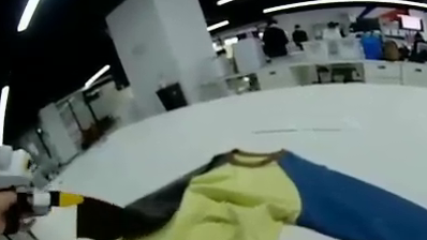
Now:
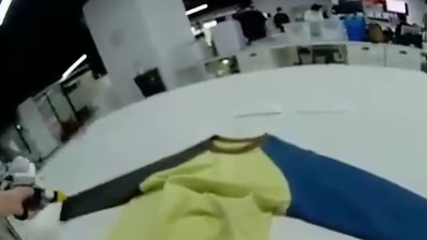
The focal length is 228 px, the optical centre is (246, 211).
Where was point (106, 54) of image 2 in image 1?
[129, 65]
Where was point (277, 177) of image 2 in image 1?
[290, 189]
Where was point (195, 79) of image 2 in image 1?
[216, 95]
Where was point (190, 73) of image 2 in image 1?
[211, 89]
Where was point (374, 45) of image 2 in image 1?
[391, 63]
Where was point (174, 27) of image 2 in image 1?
[196, 42]
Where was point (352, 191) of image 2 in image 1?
[360, 203]
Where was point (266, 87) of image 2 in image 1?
[284, 105]
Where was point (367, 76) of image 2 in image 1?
[382, 94]
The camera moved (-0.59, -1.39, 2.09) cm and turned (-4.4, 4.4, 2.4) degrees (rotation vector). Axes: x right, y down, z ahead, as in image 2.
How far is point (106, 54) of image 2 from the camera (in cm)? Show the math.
In image 1: (129, 65)
Lens distortion: too large to triangulate
Depth by eye ~ 221.0 cm
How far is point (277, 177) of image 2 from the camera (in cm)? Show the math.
In image 1: (290, 189)
Lens distortion: small
Corrected for the turn = (290, 189) rotated by (4.4, -4.4, -2.4) degrees = (271, 170)
Disparity in y = 170 - 177 = -7 px, too small to triangulate
Depth by eye ~ 35.2 cm
